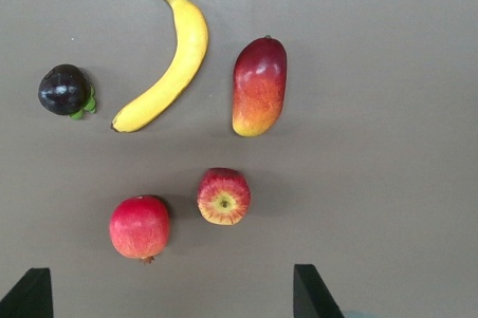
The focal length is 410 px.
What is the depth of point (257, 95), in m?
0.474
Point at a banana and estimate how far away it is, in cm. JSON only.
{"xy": [157, 99], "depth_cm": 49.6}
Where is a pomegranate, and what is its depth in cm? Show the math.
Pixel: (140, 221)
Endpoints: (139, 195), (139, 258)
Size in pixels = 258 − 195 = 63 px
Actual size ≈ 7.6 cm
Depth = focal length × actual size / size in pixels = 410 × 7.6 / 63 = 49.5 cm
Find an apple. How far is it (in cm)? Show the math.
Pixel: (224, 195)
Endpoints: (224, 168), (224, 224)
Size in pixels = 224 − 168 = 56 px
Actual size ≈ 6.9 cm
Depth = focal length × actual size / size in pixels = 410 × 6.9 / 56 = 50.5 cm
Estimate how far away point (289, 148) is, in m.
0.541
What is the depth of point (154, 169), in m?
0.551
